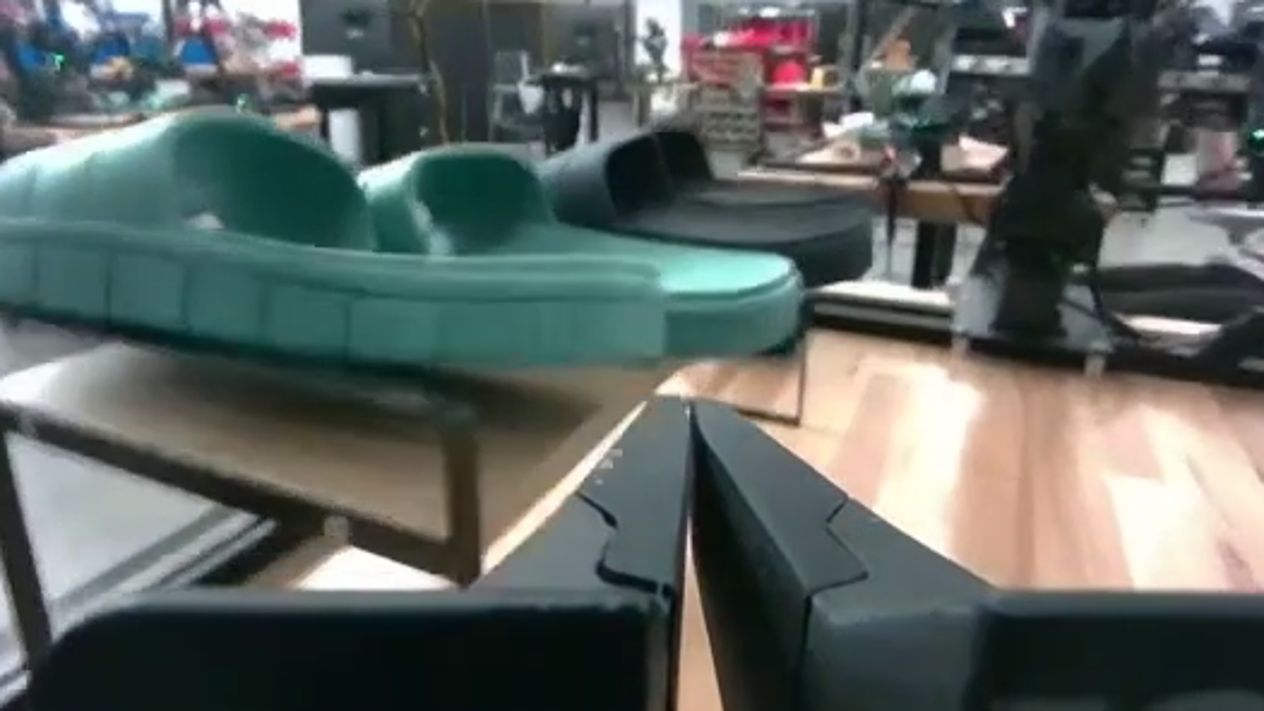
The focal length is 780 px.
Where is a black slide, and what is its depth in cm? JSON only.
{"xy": [635, 188], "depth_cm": 42.6}
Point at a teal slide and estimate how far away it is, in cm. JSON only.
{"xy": [186, 226], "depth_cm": 21.2}
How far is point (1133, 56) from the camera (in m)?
0.510
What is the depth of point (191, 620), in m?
0.034
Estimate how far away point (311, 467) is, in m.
0.209
